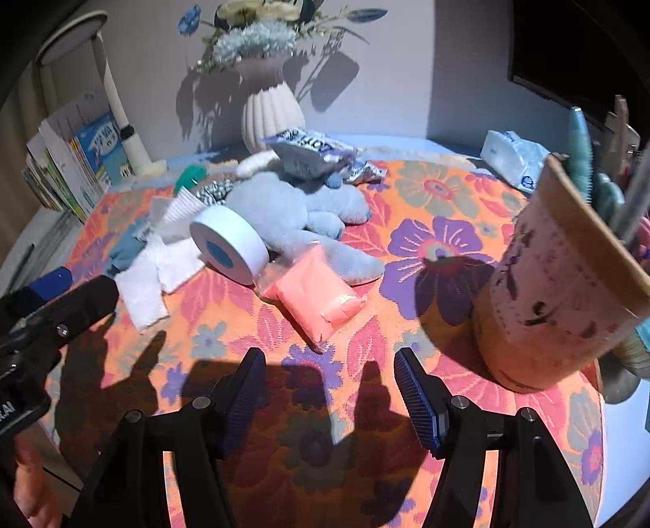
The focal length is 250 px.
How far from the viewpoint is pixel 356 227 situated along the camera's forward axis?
225 millimetres

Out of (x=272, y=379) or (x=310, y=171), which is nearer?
(x=272, y=379)

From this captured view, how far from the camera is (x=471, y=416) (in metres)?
0.064

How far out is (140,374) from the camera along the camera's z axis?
0.502 ft

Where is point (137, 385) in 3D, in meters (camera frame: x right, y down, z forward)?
(-0.154, 0.078, 0.147)

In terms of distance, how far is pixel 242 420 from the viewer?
78 millimetres

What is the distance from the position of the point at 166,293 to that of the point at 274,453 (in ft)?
0.554

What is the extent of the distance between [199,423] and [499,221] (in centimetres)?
29.2

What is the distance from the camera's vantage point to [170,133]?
0.402m

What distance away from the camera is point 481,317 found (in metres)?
0.139

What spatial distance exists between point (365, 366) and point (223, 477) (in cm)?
11.6

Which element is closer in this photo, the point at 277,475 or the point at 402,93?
the point at 277,475

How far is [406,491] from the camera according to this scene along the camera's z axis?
3.93 inches

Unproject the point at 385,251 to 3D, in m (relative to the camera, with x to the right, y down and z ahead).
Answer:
(0.048, -0.031, 0.204)

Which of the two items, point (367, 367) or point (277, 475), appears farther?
point (367, 367)

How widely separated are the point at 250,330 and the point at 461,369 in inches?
5.79

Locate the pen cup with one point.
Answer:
(561, 284)

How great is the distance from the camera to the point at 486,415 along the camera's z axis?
0.063 m
